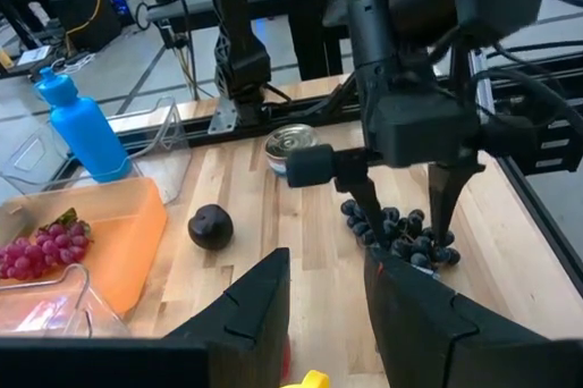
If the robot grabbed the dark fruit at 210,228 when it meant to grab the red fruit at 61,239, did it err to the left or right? right
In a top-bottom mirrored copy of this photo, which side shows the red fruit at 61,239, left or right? left
